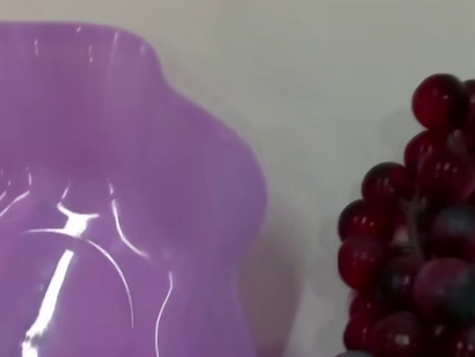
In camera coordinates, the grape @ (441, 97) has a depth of 23.0cm.
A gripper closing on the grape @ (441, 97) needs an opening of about 1.8cm.
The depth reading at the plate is 28.0cm.
